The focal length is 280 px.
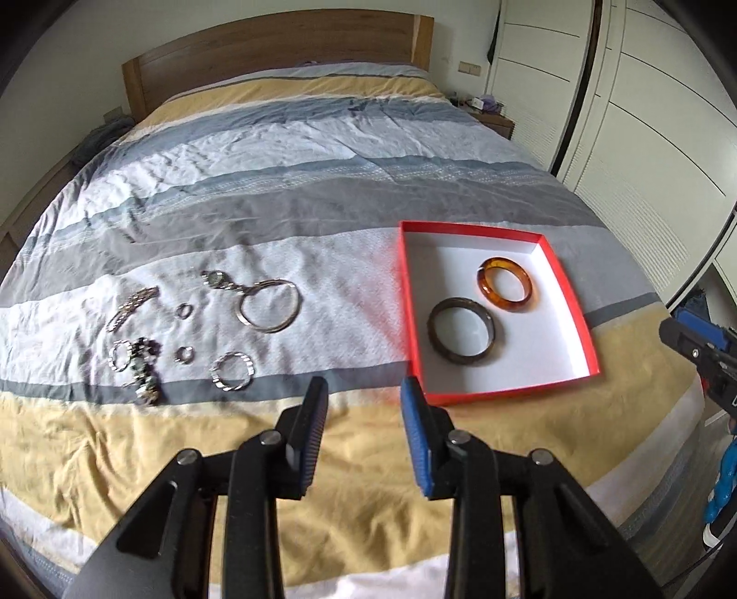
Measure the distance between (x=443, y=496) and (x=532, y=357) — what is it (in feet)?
0.844

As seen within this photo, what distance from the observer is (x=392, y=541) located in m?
0.166

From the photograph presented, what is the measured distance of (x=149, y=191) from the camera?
1.483 ft

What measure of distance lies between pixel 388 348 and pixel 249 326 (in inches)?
5.58

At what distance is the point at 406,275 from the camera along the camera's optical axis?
275mm

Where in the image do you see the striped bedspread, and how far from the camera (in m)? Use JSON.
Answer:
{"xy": [286, 152], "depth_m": 0.536}

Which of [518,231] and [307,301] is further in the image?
[518,231]

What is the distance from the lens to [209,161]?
0.526m

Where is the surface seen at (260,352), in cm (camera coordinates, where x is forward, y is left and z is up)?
(25.7, 10.0, -4.0)

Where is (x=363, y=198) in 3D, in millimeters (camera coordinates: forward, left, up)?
(411, 3, 172)

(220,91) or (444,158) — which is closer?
(444,158)

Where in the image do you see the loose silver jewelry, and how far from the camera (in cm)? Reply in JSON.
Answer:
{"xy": [184, 361], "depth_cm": 23.9}

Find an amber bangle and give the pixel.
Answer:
(507, 288)

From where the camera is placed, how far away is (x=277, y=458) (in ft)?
0.232

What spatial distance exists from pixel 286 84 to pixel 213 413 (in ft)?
4.329

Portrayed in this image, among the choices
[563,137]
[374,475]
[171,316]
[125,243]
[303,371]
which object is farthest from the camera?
[563,137]

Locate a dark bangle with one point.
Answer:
(463, 339)

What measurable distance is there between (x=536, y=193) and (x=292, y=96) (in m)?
1.000

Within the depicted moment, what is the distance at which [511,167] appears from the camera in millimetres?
555

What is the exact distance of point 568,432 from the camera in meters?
0.207

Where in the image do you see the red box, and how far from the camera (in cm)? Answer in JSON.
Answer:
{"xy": [571, 295], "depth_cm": 26.9}

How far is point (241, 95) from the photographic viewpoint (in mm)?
871
